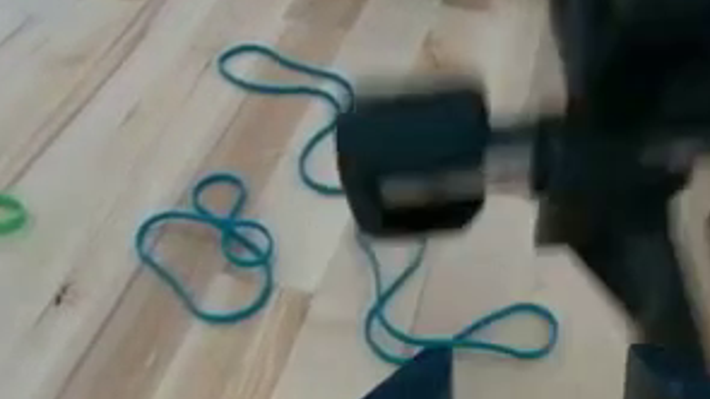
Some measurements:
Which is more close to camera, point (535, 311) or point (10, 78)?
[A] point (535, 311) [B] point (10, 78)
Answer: A
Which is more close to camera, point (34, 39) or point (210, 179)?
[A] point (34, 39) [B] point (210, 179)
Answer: B
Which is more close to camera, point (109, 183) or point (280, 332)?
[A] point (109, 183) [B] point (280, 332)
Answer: B
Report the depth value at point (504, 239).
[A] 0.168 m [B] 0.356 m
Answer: B
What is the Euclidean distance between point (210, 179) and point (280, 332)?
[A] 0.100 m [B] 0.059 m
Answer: A
